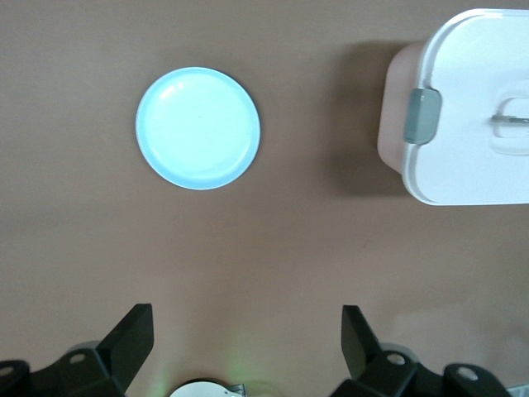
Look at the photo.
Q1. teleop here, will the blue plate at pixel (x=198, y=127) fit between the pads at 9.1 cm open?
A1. No.

